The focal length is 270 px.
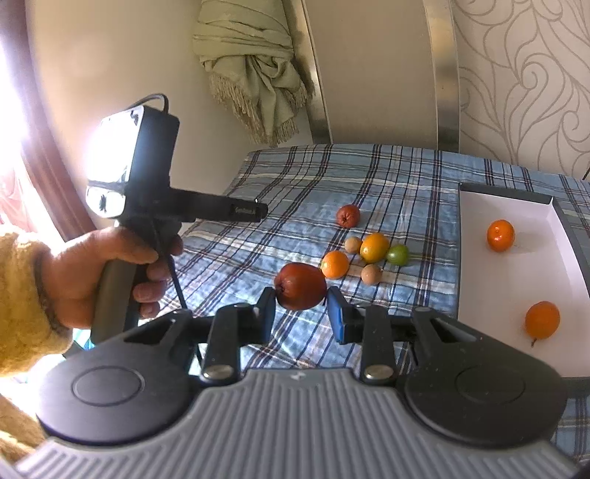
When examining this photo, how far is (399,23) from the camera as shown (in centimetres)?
44.2

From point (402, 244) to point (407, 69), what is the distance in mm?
433

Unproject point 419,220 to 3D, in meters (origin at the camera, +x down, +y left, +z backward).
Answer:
(-0.009, -0.174, -0.370)

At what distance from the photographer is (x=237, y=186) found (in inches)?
24.17

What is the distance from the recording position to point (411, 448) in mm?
32

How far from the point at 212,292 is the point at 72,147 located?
1.275 feet

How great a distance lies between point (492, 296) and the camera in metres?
0.23

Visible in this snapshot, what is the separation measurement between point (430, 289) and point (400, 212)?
155 millimetres

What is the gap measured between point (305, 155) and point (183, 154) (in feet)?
0.93

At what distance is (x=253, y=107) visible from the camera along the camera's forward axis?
1.897 ft

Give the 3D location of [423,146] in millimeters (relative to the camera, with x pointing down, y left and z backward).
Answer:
(-192, -298, -593)

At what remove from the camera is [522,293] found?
0.734ft

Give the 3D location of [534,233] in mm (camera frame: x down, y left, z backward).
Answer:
(9, -335, -282)

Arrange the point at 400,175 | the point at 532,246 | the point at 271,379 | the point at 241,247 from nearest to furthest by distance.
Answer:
the point at 271,379, the point at 532,246, the point at 241,247, the point at 400,175

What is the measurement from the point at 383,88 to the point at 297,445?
66.4 centimetres

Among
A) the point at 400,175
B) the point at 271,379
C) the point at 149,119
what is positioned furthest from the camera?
the point at 400,175

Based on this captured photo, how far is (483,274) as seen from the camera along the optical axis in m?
0.26

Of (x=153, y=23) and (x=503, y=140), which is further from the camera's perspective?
(x=503, y=140)

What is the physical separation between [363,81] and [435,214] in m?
0.39

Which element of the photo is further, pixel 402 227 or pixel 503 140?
pixel 503 140

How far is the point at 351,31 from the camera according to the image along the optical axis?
505mm

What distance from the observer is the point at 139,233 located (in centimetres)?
18.4

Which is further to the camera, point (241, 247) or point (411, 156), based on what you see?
point (411, 156)
